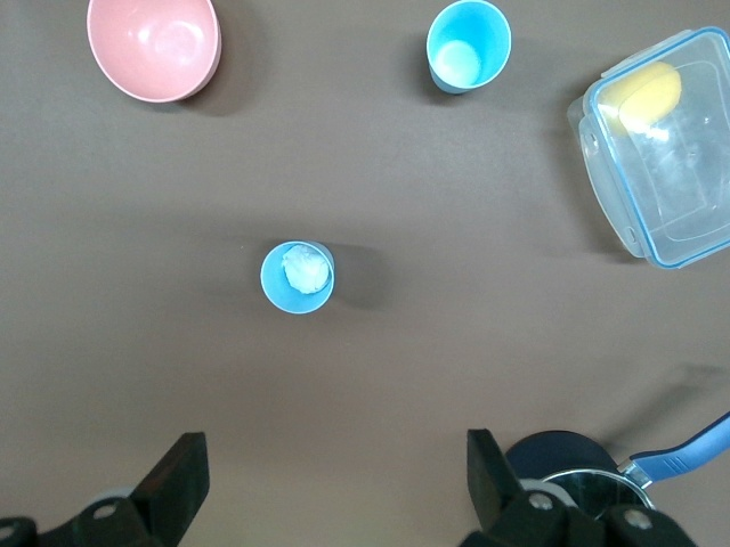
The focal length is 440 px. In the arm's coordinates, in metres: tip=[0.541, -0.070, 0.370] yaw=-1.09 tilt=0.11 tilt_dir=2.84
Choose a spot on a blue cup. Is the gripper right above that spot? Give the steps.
Blue cup: pixel (285, 296)
Where the gripper would land: (380, 264)
Gap right in the picture: about -0.104 m
Gap up in the picture: about -0.029 m
Picture right, in the arm's axes = (cos(yaw), sin(yaw)) = (cos(-1.09), sin(-1.09)) = (0.462, -0.887)
Picture up, in the arm's axes = (-sin(yaw), cos(yaw)) = (0.887, 0.462)
Move = gap right * picture right + gap up * picture up = -0.104 * (0.462, -0.887) + (-0.029) * (0.887, 0.462) = (-0.074, 0.079) m
Target = tip + move = (0.541, -0.070) + (-0.074, 0.079) = (0.467, 0.009) m
Length of the move = sqrt((-0.074)^2 + 0.079^2) = 0.108 m
Lined up (within 0.02 m)? 0.108 >= 0.02, so no
